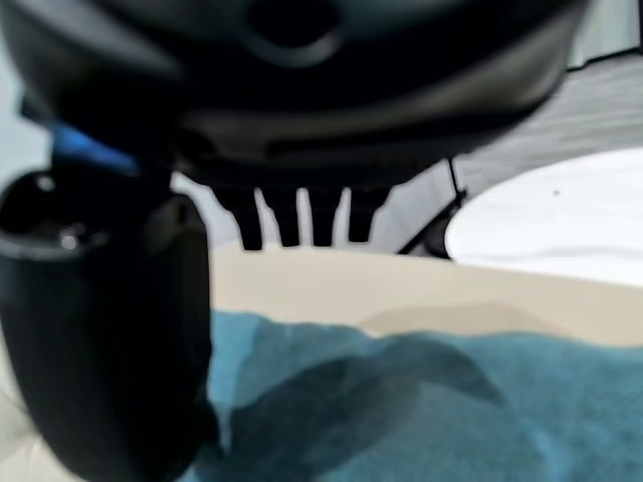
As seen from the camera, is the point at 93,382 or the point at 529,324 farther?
the point at 529,324

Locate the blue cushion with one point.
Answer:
(422, 412)

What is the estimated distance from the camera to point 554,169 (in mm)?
849

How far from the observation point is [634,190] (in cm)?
64.1

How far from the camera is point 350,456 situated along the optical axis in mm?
111

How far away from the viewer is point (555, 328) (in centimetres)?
21.5

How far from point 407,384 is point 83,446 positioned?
0.358ft

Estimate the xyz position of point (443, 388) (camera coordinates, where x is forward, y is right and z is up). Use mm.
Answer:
(117, 48, -53)

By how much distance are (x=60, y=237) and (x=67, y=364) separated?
1.17 inches

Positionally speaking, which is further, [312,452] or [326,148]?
[312,452]

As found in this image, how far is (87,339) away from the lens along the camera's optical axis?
6.8cm

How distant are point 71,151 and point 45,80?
25 mm

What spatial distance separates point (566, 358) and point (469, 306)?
0.160 meters

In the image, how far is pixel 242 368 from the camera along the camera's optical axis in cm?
17.7

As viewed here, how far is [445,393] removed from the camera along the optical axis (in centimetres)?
11.5

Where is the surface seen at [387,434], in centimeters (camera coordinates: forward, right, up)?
(11.2, 2.5, -6.7)

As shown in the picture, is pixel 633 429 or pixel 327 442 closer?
pixel 633 429

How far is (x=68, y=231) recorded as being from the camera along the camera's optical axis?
2.52 inches
